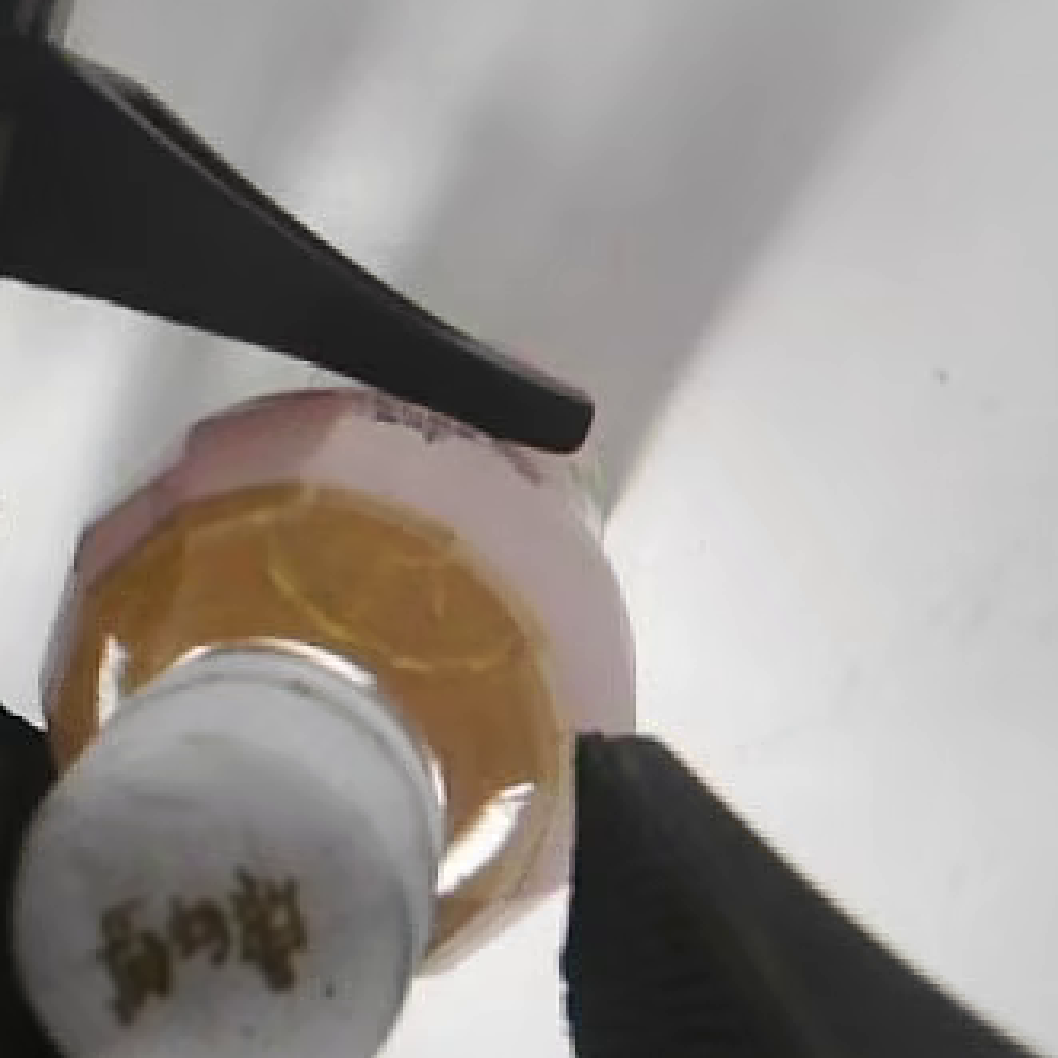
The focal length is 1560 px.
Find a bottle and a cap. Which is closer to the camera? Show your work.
Bottle: at (346, 551), depth: about 15.1 cm
Cap: at (225, 877), depth: about 10.9 cm
Compare the depths: 10.9 < 15.1
Closer: cap
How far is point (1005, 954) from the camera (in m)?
0.314
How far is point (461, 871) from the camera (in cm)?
15.0
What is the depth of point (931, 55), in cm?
28.4
